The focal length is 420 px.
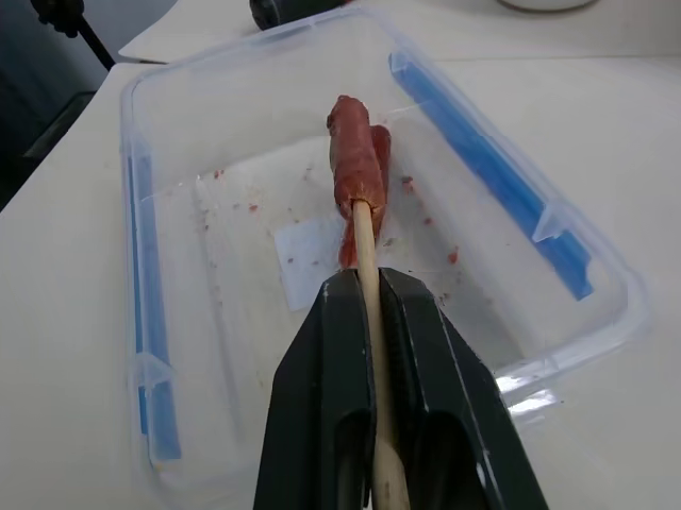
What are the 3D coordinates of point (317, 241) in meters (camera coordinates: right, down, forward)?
(-0.012, -0.009, 0.226)

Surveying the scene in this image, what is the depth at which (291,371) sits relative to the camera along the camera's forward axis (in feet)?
0.22

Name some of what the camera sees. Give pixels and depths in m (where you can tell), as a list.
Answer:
- clear plastic box [139,211]
- wooden skewer [366,249]: 0.103 m
- red-orange sausage [351,159]: 0.144 m

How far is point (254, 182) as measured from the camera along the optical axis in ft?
0.86

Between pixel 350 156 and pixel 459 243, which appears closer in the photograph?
pixel 350 156

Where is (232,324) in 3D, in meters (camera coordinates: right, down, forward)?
(-0.052, 0.032, 0.203)

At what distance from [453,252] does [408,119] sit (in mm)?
110

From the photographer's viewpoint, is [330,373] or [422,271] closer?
[330,373]

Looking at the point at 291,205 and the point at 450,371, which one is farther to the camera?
the point at 291,205

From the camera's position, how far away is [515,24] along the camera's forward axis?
0.33m

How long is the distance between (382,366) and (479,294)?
12.7 centimetres

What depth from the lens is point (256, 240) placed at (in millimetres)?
234

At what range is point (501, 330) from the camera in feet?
0.58

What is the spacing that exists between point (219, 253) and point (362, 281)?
0.16 m

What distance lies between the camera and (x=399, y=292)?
0.08 m

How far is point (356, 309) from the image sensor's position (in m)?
0.07

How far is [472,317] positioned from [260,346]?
9.7cm

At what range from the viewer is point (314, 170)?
0.850 feet
